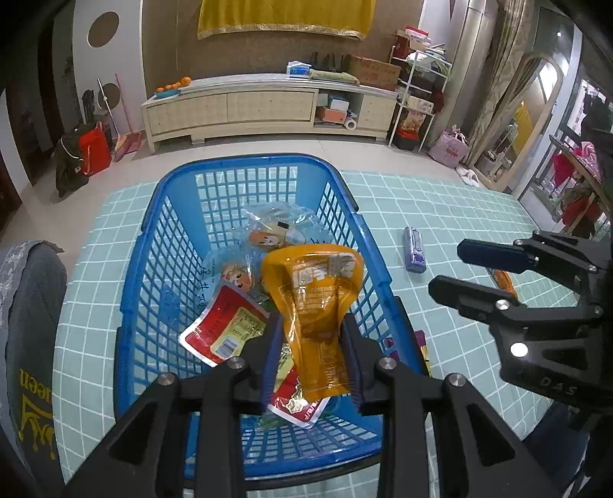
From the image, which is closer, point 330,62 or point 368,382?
point 368,382

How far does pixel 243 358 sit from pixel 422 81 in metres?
1.811

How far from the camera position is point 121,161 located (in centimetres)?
115.2

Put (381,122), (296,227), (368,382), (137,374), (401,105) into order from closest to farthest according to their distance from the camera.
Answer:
1. (368,382)
2. (137,374)
3. (296,227)
4. (401,105)
5. (381,122)

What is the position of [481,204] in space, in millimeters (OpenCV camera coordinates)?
(440, -136, 477)

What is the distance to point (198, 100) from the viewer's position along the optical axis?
1.037m

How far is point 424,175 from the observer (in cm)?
138.2

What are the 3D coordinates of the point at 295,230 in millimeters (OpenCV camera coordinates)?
(-13, -23, 195)

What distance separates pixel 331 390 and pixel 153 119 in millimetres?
1629

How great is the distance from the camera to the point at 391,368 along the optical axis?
2.81 inches

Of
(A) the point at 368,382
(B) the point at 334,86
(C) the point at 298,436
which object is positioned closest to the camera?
(A) the point at 368,382

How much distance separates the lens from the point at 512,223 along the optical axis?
1.516 ft

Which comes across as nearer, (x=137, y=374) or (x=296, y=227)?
(x=137, y=374)

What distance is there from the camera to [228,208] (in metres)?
0.250

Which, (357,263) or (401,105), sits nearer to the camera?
(357,263)

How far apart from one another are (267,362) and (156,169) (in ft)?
4.828

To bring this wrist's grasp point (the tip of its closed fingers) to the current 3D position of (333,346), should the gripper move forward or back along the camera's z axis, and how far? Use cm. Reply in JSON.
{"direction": "back", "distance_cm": 2.1}

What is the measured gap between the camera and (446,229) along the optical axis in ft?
1.264

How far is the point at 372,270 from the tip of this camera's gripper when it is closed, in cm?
5.5

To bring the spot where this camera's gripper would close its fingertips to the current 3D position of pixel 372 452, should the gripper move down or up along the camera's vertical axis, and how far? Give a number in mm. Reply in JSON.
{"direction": "down", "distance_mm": 58}

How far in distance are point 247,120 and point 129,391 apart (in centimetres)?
151.0

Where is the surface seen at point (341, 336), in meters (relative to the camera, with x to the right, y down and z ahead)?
(0.014, 0.036, 0.103)

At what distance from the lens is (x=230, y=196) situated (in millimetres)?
238

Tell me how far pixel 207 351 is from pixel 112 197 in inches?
16.06

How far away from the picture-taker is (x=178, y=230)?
20.8 cm

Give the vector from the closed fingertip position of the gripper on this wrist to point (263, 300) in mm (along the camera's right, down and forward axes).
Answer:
(-45, 5, 87)

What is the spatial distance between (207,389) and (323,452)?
0.072 m
